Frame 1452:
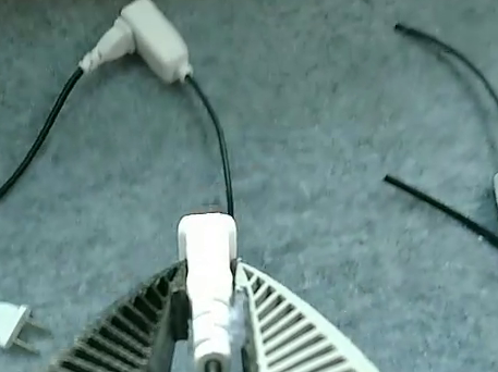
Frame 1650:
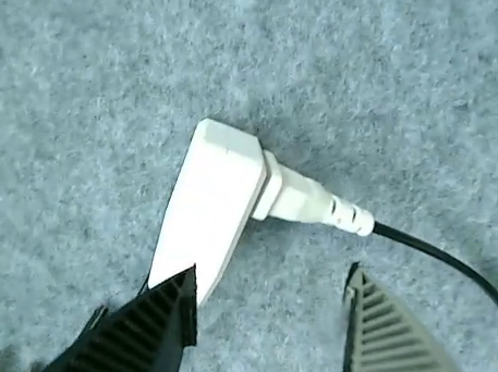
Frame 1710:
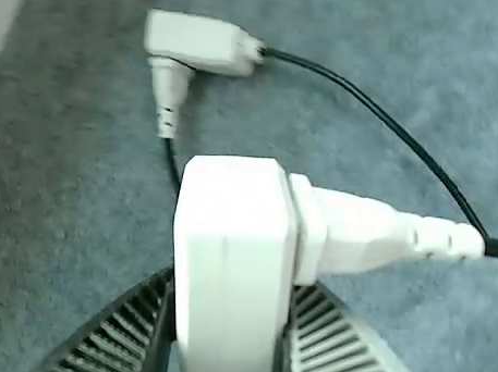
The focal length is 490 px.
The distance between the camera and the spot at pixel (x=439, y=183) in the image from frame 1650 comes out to 6.8 in.
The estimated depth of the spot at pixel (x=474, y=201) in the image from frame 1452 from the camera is 12.3 in.
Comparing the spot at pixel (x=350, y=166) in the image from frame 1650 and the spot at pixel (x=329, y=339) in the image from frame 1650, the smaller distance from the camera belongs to the spot at pixel (x=350, y=166) in the image from frame 1650.
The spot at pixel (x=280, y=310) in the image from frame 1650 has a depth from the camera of 7.3 in.
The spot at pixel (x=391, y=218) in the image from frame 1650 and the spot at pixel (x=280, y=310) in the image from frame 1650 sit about 2.1 in from each other.
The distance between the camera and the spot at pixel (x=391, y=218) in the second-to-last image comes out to 6.9 in.
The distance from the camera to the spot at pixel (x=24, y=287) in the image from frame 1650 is 6.7 in.
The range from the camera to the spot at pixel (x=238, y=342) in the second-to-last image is 7.5 in.
